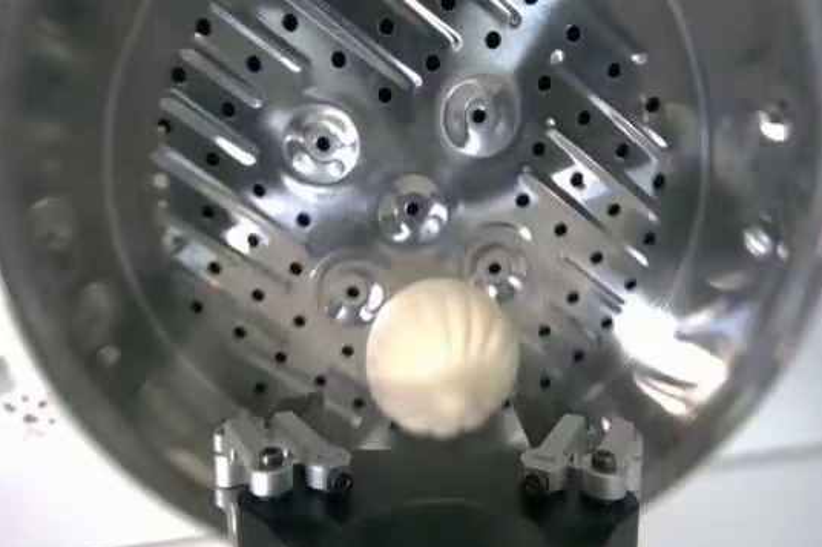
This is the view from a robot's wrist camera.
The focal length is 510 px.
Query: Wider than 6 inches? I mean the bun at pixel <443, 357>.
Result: Nope
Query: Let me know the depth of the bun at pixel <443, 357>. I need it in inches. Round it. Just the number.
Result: 9
